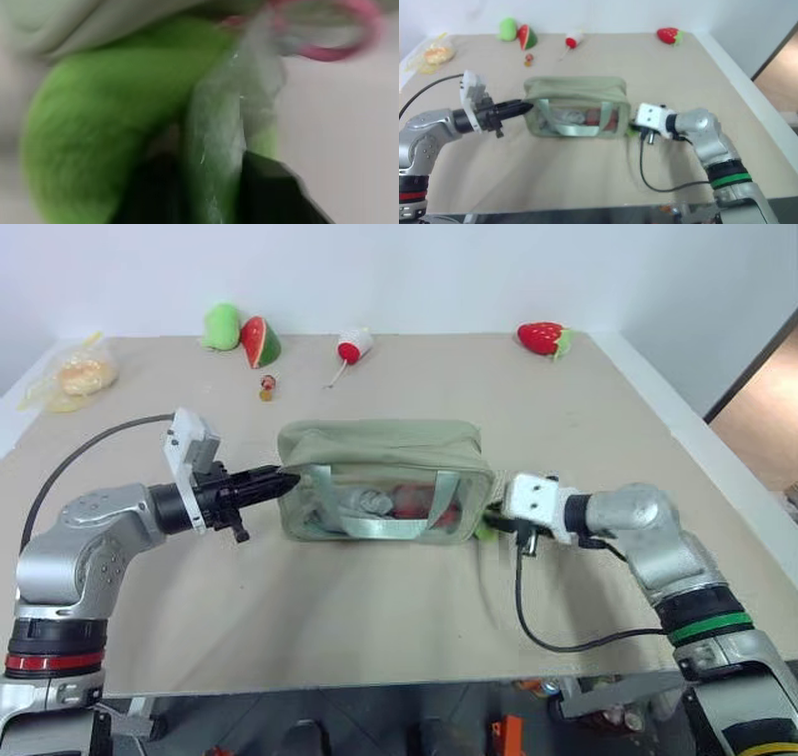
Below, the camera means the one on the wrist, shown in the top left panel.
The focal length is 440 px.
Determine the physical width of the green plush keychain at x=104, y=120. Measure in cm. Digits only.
2.4
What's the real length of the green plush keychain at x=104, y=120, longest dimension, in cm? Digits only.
4.7
